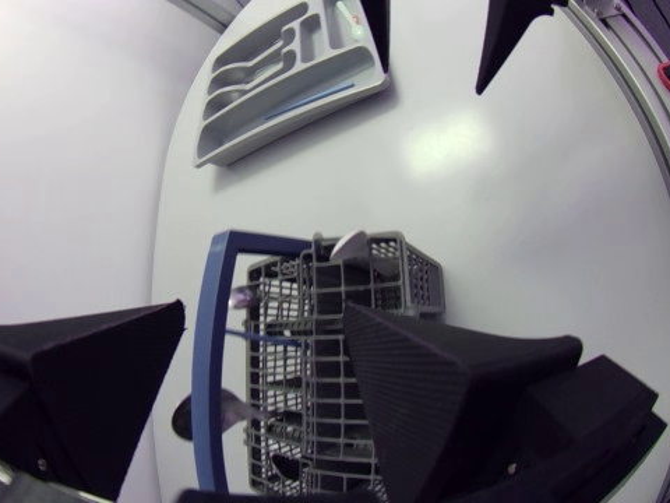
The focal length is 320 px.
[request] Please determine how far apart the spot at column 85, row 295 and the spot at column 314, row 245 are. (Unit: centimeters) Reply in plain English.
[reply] Straight-line distance, the spot at column 85, row 295 to the spot at column 314, row 245: 56.5 cm.
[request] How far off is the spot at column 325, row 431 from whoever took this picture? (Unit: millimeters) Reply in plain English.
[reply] The camera is separated from the spot at column 325, row 431 by 210 mm.
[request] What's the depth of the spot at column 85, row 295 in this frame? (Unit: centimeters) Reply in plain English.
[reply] Relative to the camera, the spot at column 85, row 295 sits at a depth of 49.8 cm.
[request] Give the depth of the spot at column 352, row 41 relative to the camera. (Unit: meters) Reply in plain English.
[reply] The z-distance from the camera to the spot at column 352, row 41 is 0.416 m.
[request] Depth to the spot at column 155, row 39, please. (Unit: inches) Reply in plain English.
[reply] The distance from the camera to the spot at column 155, row 39 is 29.0 in.
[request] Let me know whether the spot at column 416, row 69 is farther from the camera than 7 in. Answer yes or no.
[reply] Yes.
